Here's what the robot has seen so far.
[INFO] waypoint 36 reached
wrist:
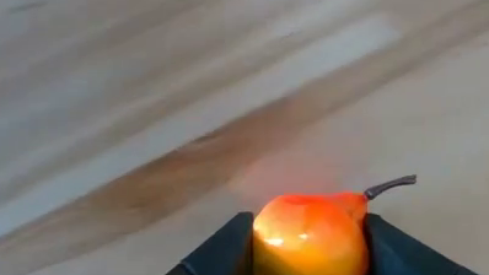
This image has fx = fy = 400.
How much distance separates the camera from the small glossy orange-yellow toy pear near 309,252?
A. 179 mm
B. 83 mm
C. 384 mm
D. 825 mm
B

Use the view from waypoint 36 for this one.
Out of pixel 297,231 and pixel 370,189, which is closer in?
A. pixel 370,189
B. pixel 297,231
B

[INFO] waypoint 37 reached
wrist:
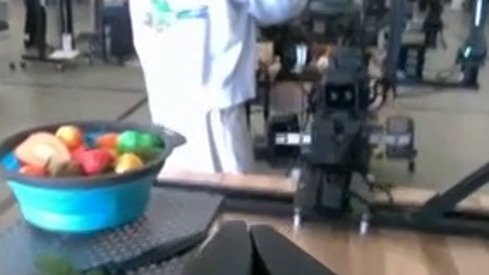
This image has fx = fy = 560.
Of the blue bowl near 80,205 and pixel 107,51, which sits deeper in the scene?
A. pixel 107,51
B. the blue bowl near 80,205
A

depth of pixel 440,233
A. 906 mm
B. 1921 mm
A

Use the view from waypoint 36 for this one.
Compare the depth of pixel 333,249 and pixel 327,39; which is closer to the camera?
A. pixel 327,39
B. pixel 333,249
B

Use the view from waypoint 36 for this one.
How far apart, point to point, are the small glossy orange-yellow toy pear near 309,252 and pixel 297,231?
5 mm

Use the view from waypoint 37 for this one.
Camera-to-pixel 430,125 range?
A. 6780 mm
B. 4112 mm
B

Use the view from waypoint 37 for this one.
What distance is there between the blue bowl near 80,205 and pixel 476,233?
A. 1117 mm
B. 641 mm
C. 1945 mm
B

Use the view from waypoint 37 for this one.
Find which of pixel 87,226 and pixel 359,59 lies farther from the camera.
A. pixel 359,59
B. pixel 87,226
A

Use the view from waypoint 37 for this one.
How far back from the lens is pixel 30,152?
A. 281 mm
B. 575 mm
B

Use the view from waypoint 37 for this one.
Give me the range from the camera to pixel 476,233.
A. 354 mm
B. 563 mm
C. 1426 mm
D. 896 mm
D

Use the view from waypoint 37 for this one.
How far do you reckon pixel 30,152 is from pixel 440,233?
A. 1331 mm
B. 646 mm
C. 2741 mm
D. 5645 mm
B

